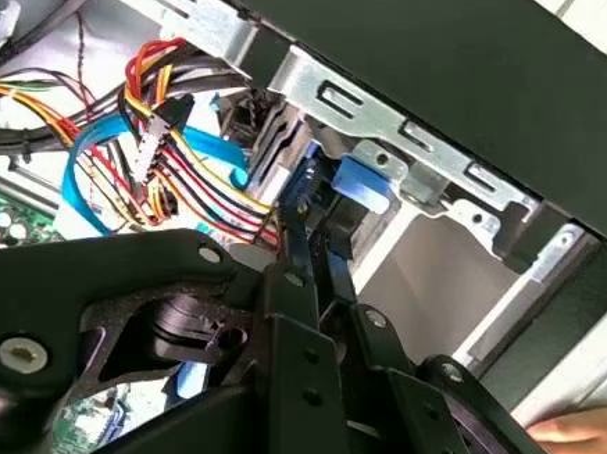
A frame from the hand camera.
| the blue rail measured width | 1.1 cm. |
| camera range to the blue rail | 16.2 cm. |
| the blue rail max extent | 1.8 cm. |
